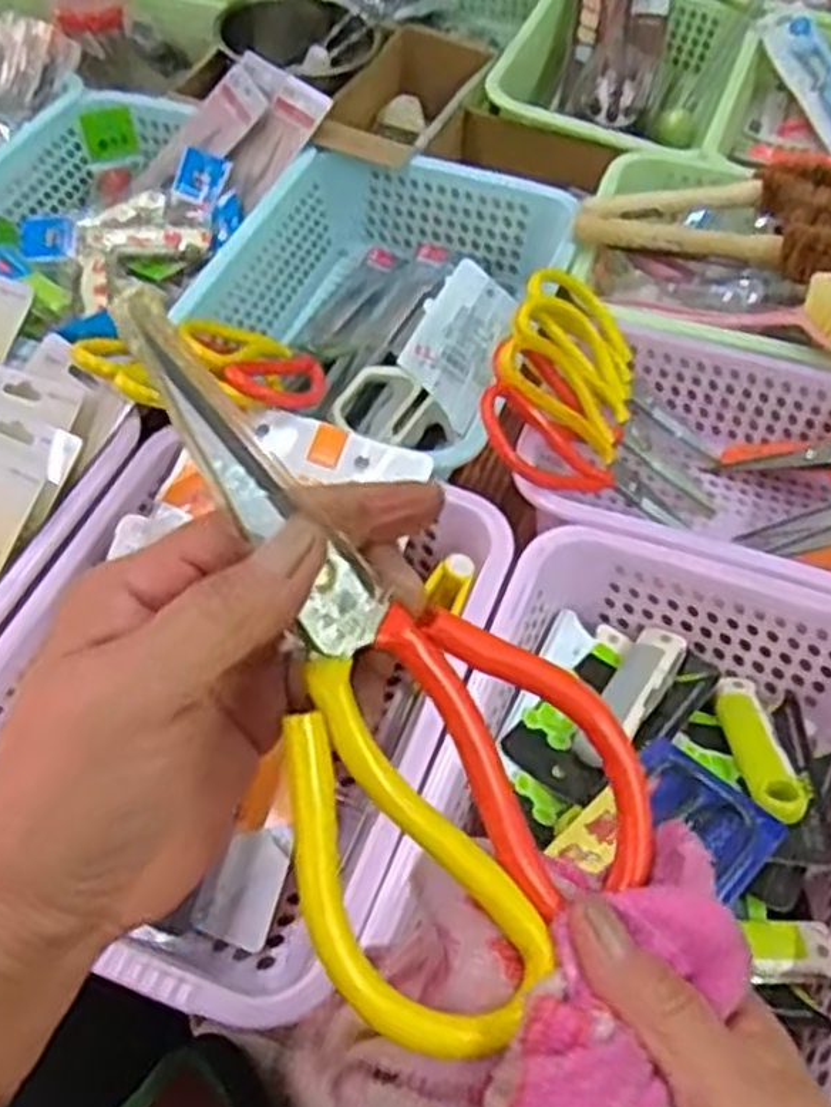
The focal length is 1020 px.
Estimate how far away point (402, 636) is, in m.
0.26
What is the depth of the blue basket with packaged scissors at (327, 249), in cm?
82.8
